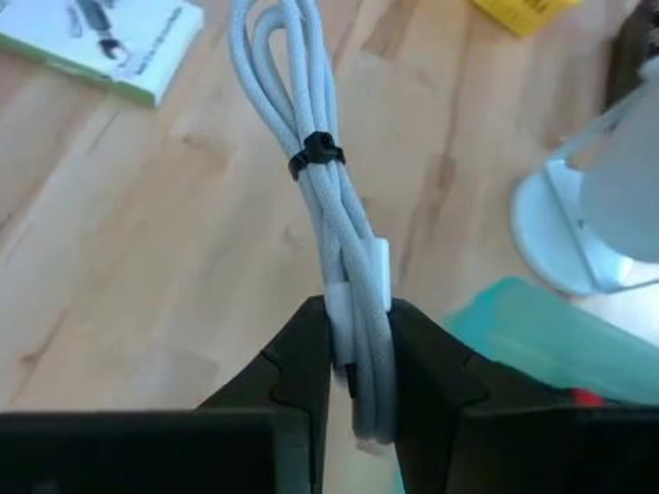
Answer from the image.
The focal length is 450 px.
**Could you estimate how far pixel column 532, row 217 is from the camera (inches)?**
about 13.0 inches

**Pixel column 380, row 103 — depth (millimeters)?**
about 340 millimeters

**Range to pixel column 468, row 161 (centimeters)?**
about 34.4 centimeters

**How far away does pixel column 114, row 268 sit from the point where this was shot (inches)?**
about 9.8 inches

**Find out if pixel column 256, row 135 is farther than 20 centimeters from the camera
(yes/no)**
yes

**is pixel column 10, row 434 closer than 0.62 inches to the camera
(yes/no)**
no

